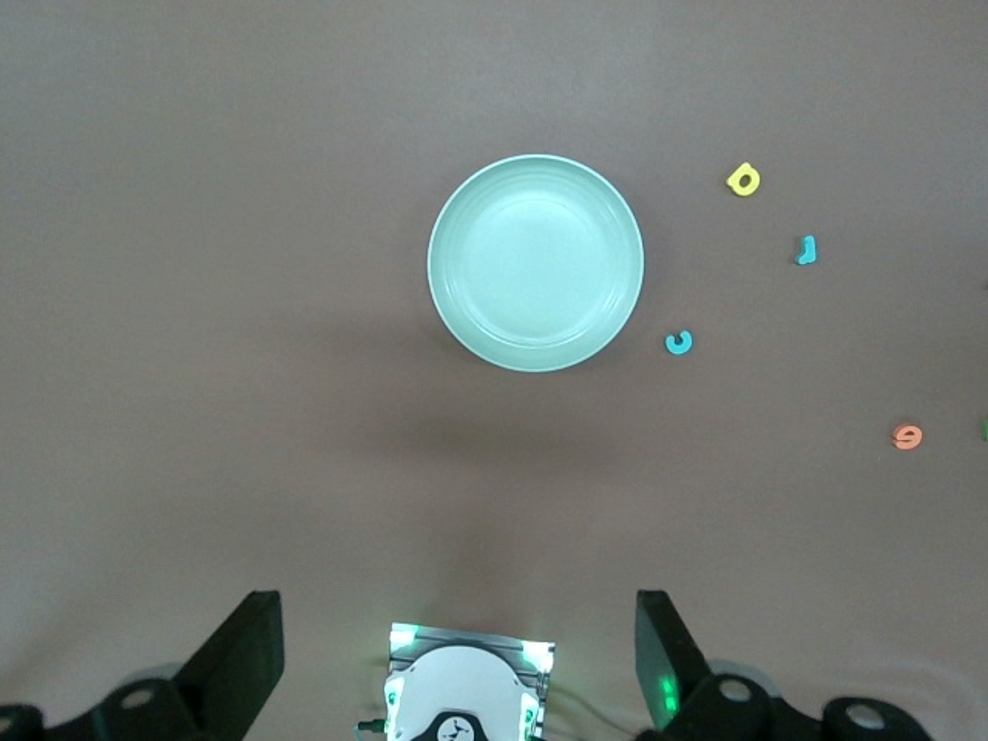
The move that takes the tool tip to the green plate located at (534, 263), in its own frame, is 1.7 inches right, 5.3 inches up and 16.2 inches forward.
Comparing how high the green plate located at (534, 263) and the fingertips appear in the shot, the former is higher.
